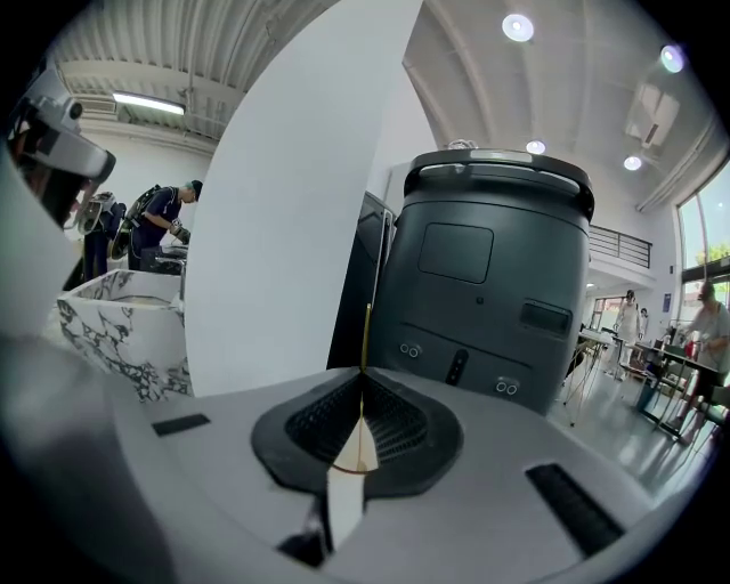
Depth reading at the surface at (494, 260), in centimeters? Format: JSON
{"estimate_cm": 30.5}
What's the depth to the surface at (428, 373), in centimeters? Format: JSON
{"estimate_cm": 36.6}
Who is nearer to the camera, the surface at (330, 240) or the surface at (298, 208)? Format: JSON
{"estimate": "surface at (298, 208)"}
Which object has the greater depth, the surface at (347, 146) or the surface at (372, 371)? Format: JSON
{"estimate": "surface at (347, 146)"}
